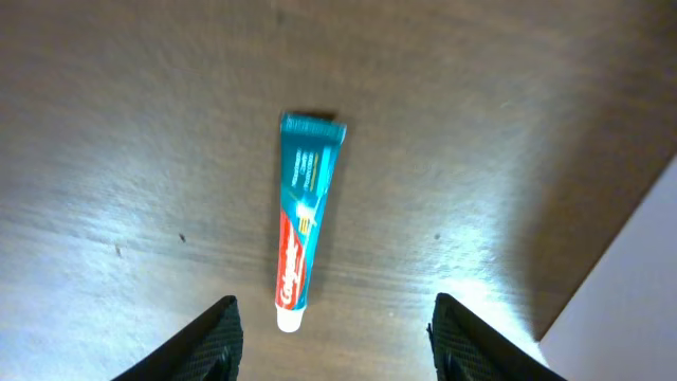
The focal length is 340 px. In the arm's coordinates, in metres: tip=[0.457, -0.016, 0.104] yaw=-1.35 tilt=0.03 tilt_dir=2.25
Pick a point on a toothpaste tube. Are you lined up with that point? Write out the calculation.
Toothpaste tube: at (313, 135)
Spot straight below the gripper: (343, 161)
Gap right in the image: about -0.017 m
Gap up in the image: about 0.017 m
Image right, in the arm's axes = (cos(yaw), sin(yaw)) = (cos(-1.35), sin(-1.35)) = (0.219, -0.976)
Image up, in the arm's axes = (-sin(yaw), cos(yaw)) = (0.976, 0.219)
Move = gap right * image right + gap up * image up = -0.017 * (0.219, -0.976) + 0.017 * (0.976, 0.219) = (0.013, 0.020) m
Target = tip + move = (0.457, -0.016) + (0.013, 0.020) = (0.470, 0.004) m
Distance to move = sqrt(0.013^2 + 0.020^2) = 0.024 m
Lined up (within 0.02 m)? 0.024 >= 0.02, so no
